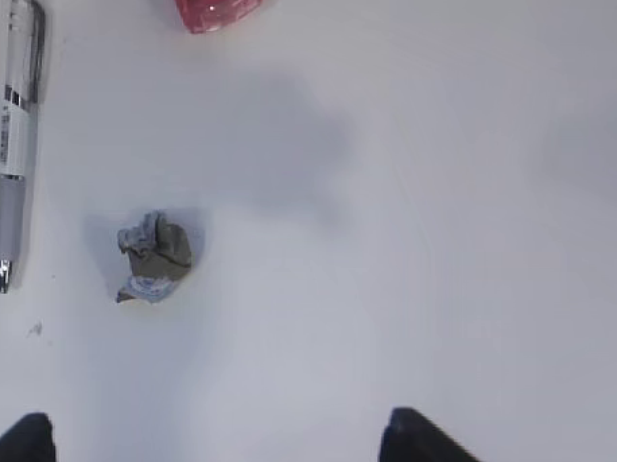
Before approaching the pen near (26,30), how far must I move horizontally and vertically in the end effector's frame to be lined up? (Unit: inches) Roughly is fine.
Left: 3 in, then up: 2 in.

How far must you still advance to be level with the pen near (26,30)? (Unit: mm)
226 mm.

